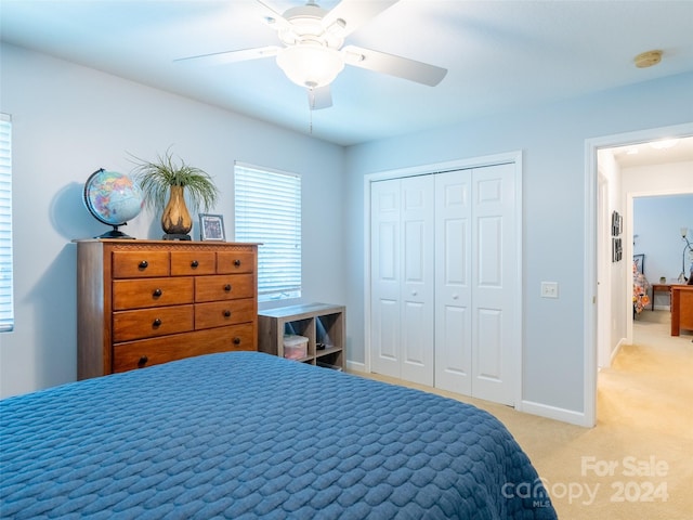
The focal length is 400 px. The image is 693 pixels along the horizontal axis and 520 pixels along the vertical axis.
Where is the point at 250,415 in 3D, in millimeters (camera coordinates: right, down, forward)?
(-301, 488, 1244)

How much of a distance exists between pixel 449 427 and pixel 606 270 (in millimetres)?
4142

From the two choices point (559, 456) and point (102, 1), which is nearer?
point (102, 1)

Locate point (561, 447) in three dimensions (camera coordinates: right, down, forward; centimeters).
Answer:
(144, 126, 265)

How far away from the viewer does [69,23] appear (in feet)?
6.54

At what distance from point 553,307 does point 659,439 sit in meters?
1.08

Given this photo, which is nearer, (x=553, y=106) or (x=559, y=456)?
(x=559, y=456)

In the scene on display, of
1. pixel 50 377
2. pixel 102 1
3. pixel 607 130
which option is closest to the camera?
pixel 102 1

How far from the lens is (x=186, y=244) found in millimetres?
2500

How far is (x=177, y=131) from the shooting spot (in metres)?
2.94

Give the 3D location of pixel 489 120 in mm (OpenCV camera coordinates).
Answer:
(1240, -1203, 3422)

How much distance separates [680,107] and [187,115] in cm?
343

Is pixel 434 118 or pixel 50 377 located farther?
pixel 434 118

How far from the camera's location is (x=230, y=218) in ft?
10.8

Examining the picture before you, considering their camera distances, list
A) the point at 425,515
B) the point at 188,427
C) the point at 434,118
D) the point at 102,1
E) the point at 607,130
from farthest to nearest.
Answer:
the point at 434,118, the point at 607,130, the point at 102,1, the point at 188,427, the point at 425,515

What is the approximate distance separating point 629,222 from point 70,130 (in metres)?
6.40

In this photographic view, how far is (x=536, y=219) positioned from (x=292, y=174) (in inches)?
86.8

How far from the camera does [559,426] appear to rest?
9.79 feet

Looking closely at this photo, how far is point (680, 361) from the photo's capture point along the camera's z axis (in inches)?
182

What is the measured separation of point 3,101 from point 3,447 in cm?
203

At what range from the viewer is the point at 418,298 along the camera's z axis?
154 inches

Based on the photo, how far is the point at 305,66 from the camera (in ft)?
5.15

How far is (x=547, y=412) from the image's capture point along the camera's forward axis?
3156 mm
